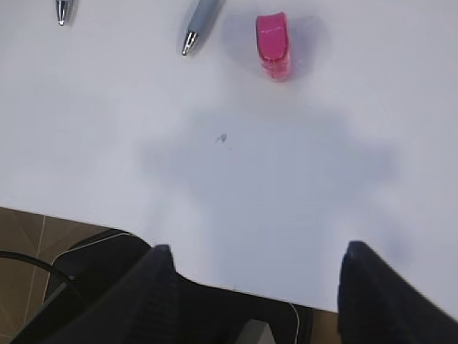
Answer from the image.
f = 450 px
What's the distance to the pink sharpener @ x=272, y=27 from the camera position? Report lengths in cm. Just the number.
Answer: 27.5
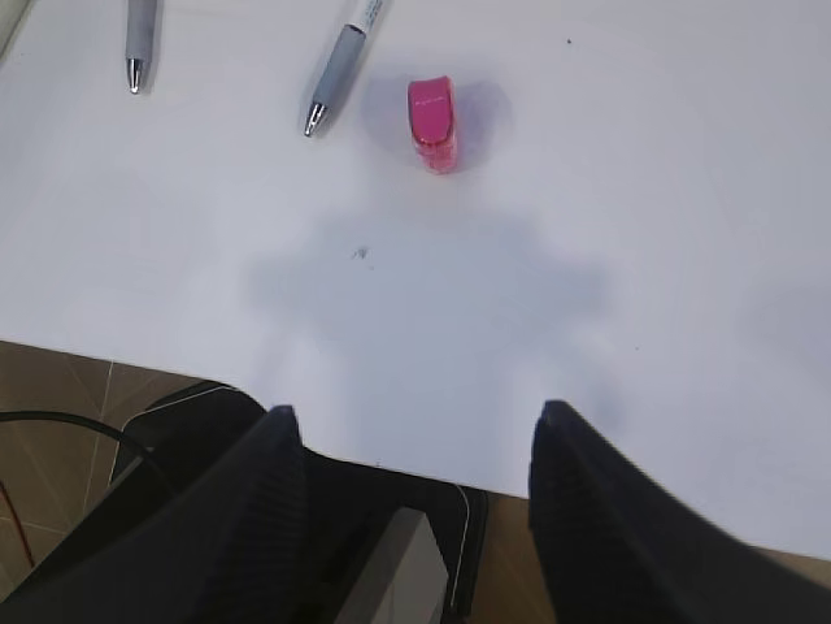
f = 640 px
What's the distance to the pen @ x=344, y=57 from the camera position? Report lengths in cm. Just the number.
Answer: 30.5
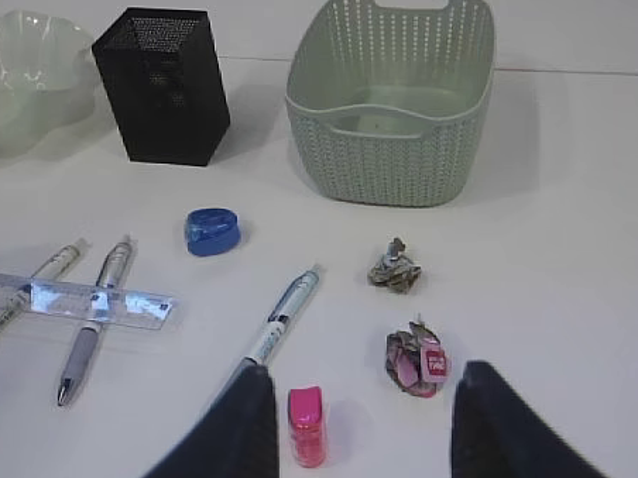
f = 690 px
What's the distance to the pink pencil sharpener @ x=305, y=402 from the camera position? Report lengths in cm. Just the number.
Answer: 37.7
